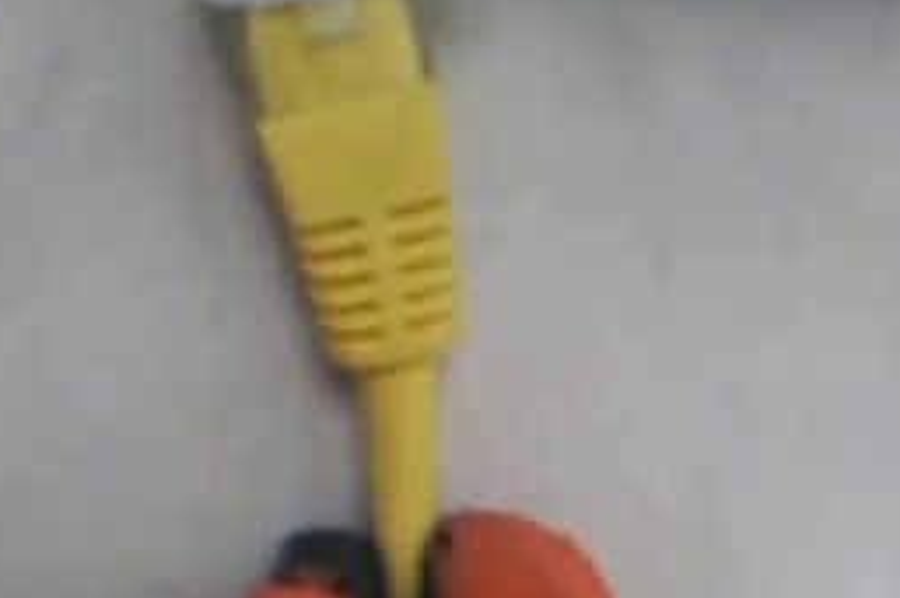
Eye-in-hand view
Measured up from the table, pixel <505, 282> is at 0.000 m.
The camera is 0.110 m above the table.
